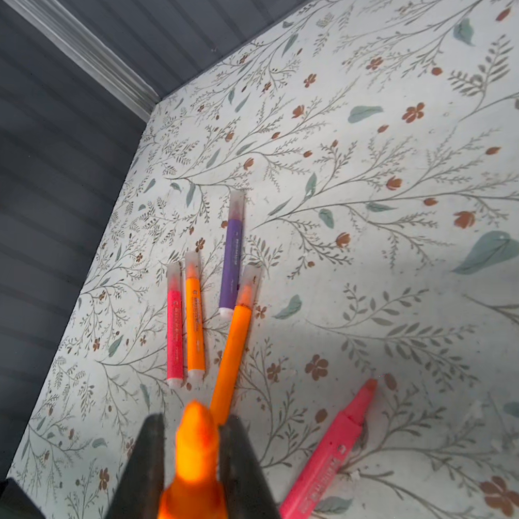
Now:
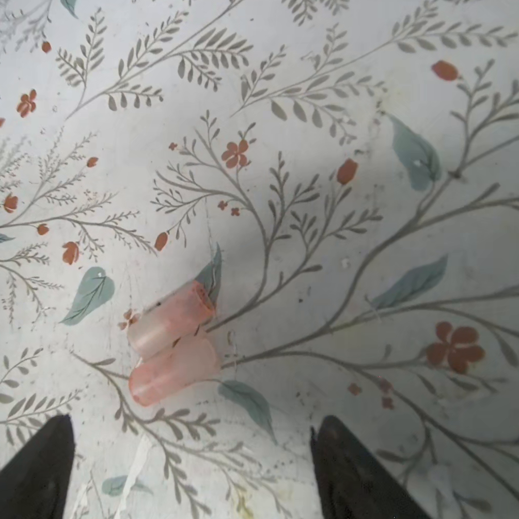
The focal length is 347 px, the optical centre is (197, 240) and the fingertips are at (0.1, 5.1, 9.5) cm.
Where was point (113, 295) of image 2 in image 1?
out of view
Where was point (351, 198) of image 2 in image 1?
out of view
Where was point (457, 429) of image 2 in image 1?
out of view
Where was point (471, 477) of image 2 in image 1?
out of view
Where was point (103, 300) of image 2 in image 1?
[507, 257]
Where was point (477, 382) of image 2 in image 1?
out of view
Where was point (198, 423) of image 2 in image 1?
out of view
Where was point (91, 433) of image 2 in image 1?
[489, 361]
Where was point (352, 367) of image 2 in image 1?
out of view
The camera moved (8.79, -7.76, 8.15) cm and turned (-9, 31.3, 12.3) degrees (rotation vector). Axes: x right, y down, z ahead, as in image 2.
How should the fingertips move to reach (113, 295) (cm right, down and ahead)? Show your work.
Same point in image 1: out of view, so can't triangulate
Depth ≈ 16.6 cm
Right of the camera = (x − centre x) × depth ÷ focal length = (113 − 197) × 16.6 ÷ 347 = -4.0 cm
Down from the camera = (y − centre y) × depth ÷ focal length = (295 − 240) × 16.6 ÷ 347 = 2.6 cm
Offset = (right, down, depth) − fingertips = (-4.0, 2.6, 16.6) − (0.1, 5.1, 9.5) = (-4.1, -2.5, 7.1) cm
Between the fingers? no
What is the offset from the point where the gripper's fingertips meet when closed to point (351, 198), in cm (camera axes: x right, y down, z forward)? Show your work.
Same point in image 1: out of view, so can't triangulate
Depth ≈ 13.6 cm
Right of the camera ≈ 6.1 cm
Down from the camera ≈ -1.5 cm
Offset = (right, down, depth) − fingertips = (6.1, -1.5, 13.6) − (0.1, 5.1, 9.5) = (6.0, -6.6, 4.1) cm
Between the fingers? no
